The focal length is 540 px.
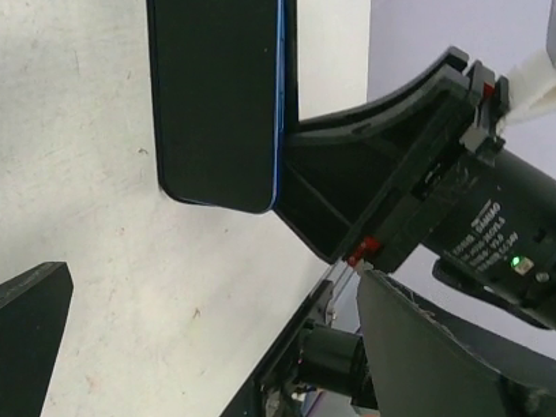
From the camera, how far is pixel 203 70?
10.20 inches

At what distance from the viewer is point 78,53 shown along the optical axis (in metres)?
0.22

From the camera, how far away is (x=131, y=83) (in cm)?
25.6

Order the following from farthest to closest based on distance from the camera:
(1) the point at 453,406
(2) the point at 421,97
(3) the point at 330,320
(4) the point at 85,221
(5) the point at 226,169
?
(3) the point at 330,320 → (5) the point at 226,169 → (4) the point at 85,221 → (2) the point at 421,97 → (1) the point at 453,406

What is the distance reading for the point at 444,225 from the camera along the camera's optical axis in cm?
23.1

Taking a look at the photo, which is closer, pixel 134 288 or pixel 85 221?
pixel 85 221

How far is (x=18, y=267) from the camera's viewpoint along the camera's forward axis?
0.21 metres

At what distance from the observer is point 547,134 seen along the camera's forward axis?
0.67 m

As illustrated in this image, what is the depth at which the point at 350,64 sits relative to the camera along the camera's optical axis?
0.59 metres

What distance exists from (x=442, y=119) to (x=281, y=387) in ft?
1.19

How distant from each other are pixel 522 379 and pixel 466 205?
158mm

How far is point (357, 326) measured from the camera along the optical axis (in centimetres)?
80.7

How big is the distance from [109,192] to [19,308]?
14.7cm

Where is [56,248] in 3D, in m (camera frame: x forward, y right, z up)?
(0.225, -0.096, -0.017)

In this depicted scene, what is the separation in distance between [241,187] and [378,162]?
0.07 m

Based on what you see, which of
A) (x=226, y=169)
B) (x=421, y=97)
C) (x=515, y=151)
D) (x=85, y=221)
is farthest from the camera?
(x=515, y=151)

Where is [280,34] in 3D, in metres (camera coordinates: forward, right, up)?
(0.239, 0.001, 0.077)

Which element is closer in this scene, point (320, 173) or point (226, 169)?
point (320, 173)

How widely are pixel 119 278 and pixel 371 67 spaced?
0.54 metres

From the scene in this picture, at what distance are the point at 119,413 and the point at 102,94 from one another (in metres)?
0.17

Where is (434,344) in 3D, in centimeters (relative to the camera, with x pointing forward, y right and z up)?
(9.7, 2.7, -2.4)

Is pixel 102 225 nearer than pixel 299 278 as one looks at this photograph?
Yes

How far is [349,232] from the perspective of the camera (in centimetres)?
24.2
